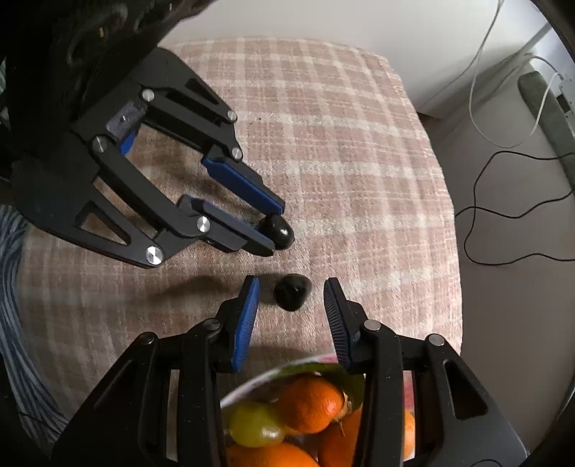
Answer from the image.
Prompt: depth from camera for the spot at 445,184
Response: Around 0.200 m

Prompt: Could you tell me how far apart the spot at 413,198 and the dark fruit near 280,228 really are?
Response: Around 0.135 m

Prompt: How far are the spot at 149,64 and the spot at 404,116 from each other?
Response: Around 0.249 m

Prompt: What's the depth to the dark fruit near 280,228?
Response: Around 0.135 m

